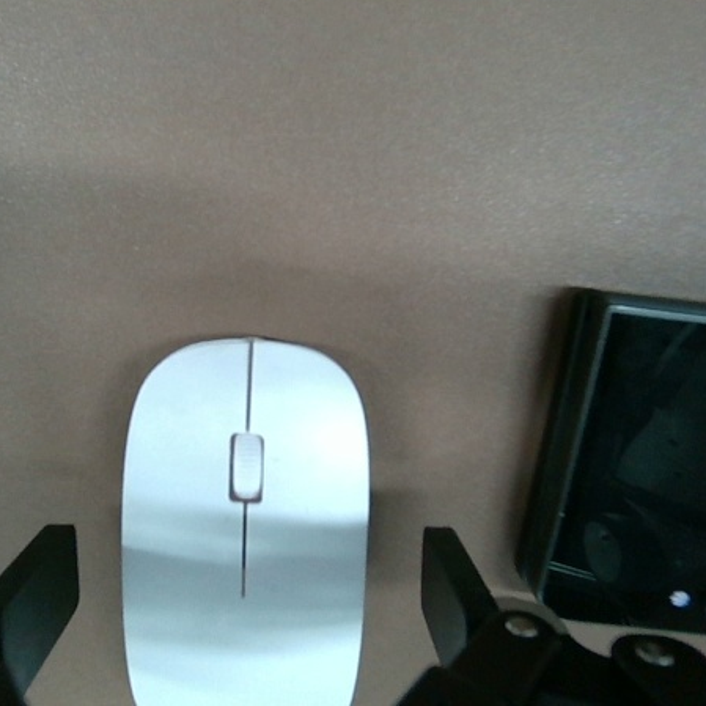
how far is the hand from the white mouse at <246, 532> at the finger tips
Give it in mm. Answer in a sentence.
I'd put it at 32 millimetres.
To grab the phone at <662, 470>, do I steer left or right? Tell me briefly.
Right, judging by the image.
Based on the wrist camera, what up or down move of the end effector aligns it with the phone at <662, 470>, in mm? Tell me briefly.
Target offset 31 millimetres up.
